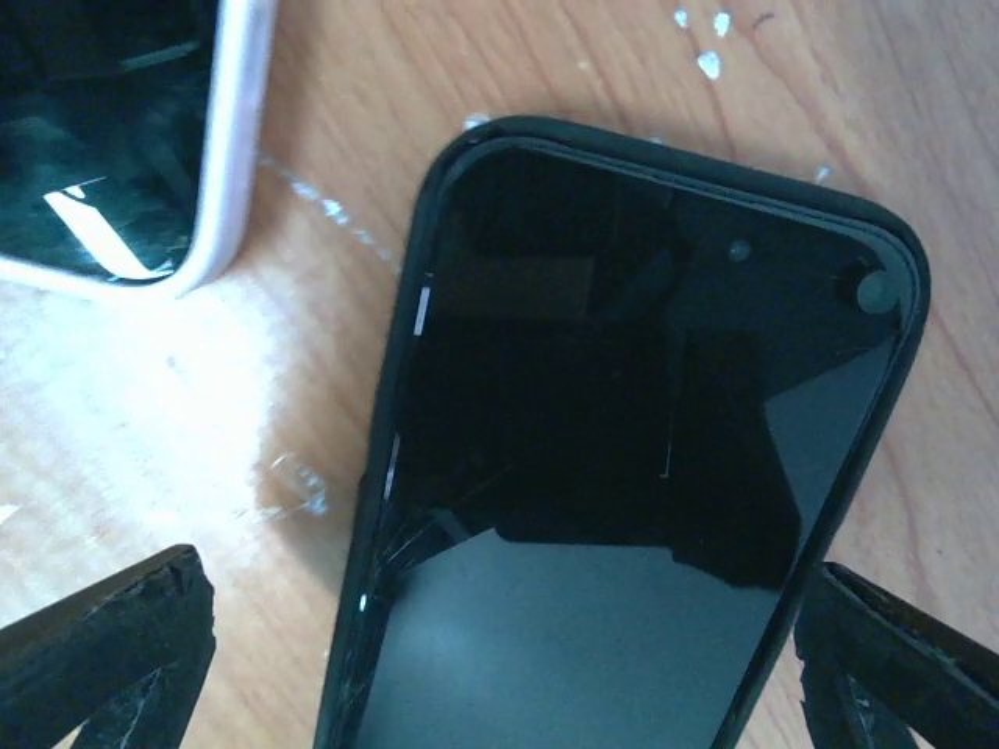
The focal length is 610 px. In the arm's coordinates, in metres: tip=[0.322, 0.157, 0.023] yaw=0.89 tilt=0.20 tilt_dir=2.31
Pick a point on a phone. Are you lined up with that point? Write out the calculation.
Phone: pixel (650, 351)
Spot straight below the gripper: (507, 550)
Gap right in the picture ≈ 0.021 m
Gap up in the picture ≈ 0.035 m
Picture right, in the arm's axes = (cos(yaw), sin(yaw)) = (cos(0.89), sin(0.89)) = (0.629, 0.777)
Picture up, in the arm's axes = (-sin(yaw), cos(yaw)) = (-0.777, 0.629)
Move = gap right × picture right + gap up × picture up = 0.021 × (0.629, 0.777) + 0.035 × (-0.777, 0.629) = (-0.014, 0.038) m
Goal = tip + move = (0.322, 0.157) + (-0.014, 0.038) = (0.308, 0.195) m
Distance to move = √((-0.014)² + 0.038²) = 0.040 m
Lined up (within 0.02 m)? 0.040 ≥ 0.02, so no
